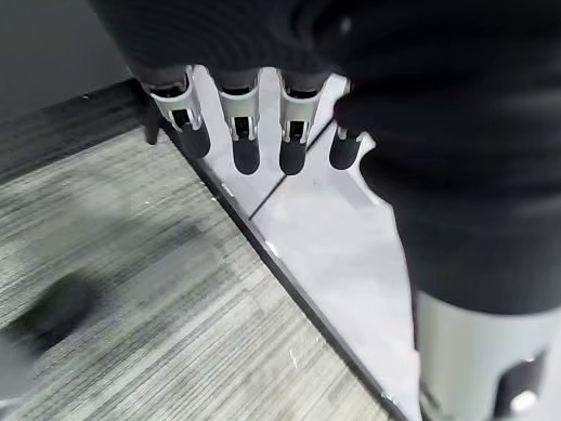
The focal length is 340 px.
In the real scene, the spot at pixel 211,101 and the spot at pixel 128,41 are separated by 50 cm, point to point.
The distance of the spot at pixel 389,198 from the spot at pixel 389,154 is about 1 cm.
The estimated depth of the spot at pixel 389,198 from the camera is 7 cm.
Going straight from the spot at pixel 337,114 to the spot at pixel 194,412 covers 57 cm.
In this image, the depth of the spot at pixel 211,101 is roughly 55 cm.
The distance between the lens and the spot at pixel 337,114 is 7 cm.
The distance from the camera to the spot at pixel 194,412 is 51 cm.
